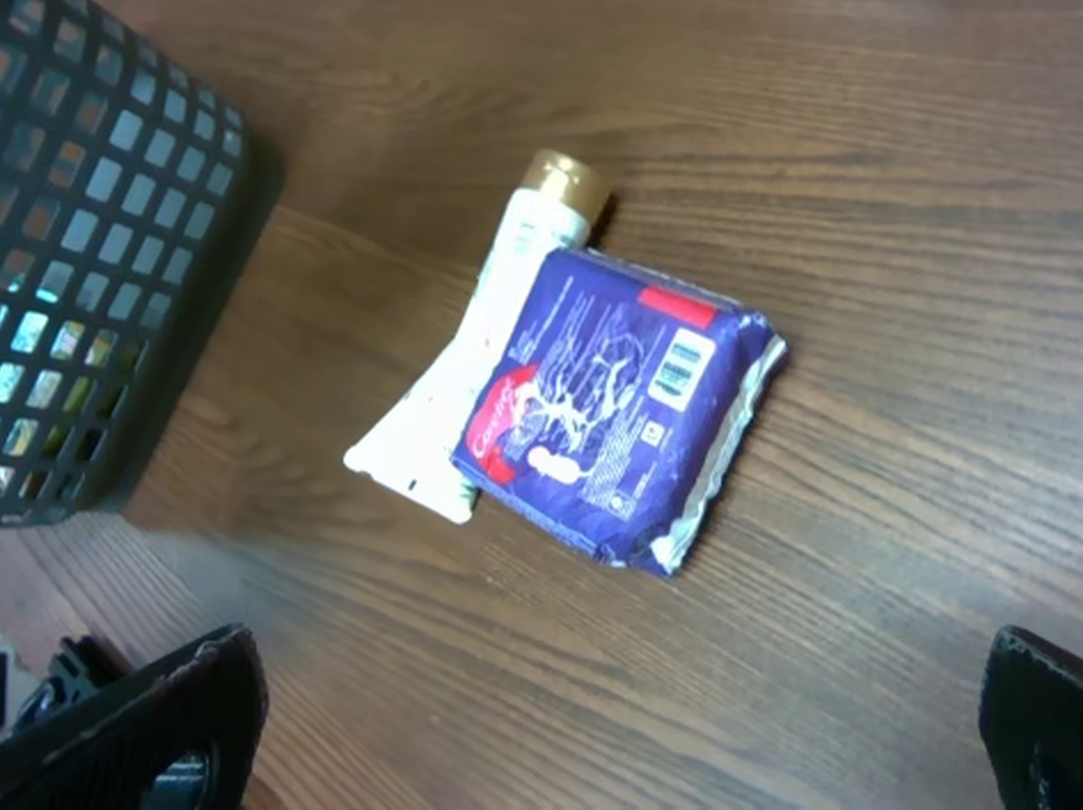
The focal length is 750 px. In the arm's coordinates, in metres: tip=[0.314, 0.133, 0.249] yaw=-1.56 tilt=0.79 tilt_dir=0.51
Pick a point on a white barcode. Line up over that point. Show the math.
White barcode: at (688, 353)
Where the gripper would land: (879, 605)
Offset right in the image ~ -0.066 m
Offset up in the image ~ 0.107 m
Image right, in the arm's axes = (cos(yaw), sin(yaw)) = (cos(-1.56), sin(-1.56)) = (0.011, -1.000)
Image up, in the arm's axes = (-sin(yaw), cos(yaw)) = (1.000, 0.011)
Move = offset right * image right + offset up * image up = -0.066 * (0.011, -1.000) + 0.107 * (1.000, 0.011) = (0.106, 0.067) m
Goal = tip + move = (0.314, 0.133) + (0.106, 0.067) = (0.420, 0.200) m
Length of the move = sqrt(0.106**2 + 0.067**2) = 0.125 m
Lined up before moving (within 0.02 m)? 0.125 >= 0.02, so no
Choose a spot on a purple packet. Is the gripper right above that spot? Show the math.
Purple packet: at (612, 413)
Where the gripper would land: (879, 605)
Offset right in the image ~ -0.102 m
Offset up in the image ~ 0.083 m
Image right, in the arm's axes = (cos(yaw), sin(yaw)) = (cos(-1.56), sin(-1.56)) = (0.011, -1.000)
Image up, in the arm's axes = (-sin(yaw), cos(yaw)) = (1.000, 0.011)
Move = offset right * image right + offset up * image up = -0.102 * (0.011, -1.000) + 0.083 * (1.000, 0.011) = (0.082, 0.103) m
Goal = tip + move = (0.314, 0.133) + (0.082, 0.103) = (0.396, 0.236) m
Length of the move = sqrt(0.082**2 + 0.103**2) = 0.132 m
Lined up (within 0.02 m)? 0.132 >= 0.02, so no
